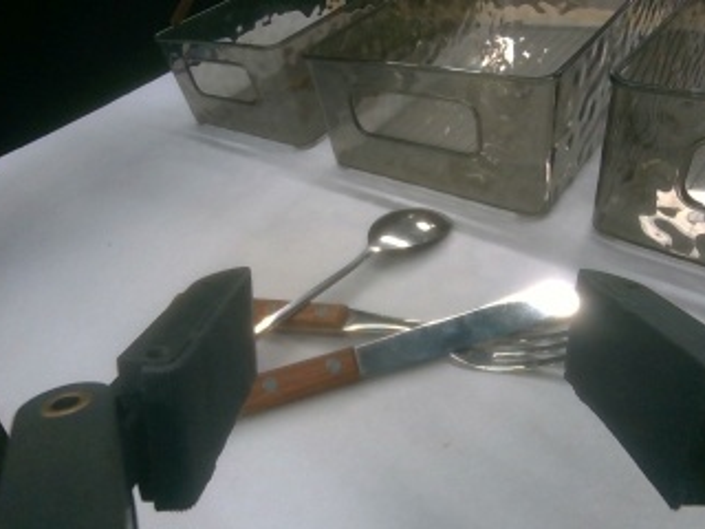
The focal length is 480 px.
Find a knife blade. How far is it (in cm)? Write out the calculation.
Position in the image: (285, 384)
Endpoints: (387, 335), (397, 369)
Apparent size = sqrt((397 - 387)^2 + (369 - 335)^2) = 35 px
True size ≈ 1.4 cm
Distance = focal length * true size / apparent size = 480 * 1.4 / 35 = 19.2 cm
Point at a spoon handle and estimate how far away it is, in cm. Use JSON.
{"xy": [265, 325], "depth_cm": 22.2}
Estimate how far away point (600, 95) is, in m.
0.25
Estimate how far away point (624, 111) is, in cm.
18.7
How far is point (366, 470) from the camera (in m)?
0.17
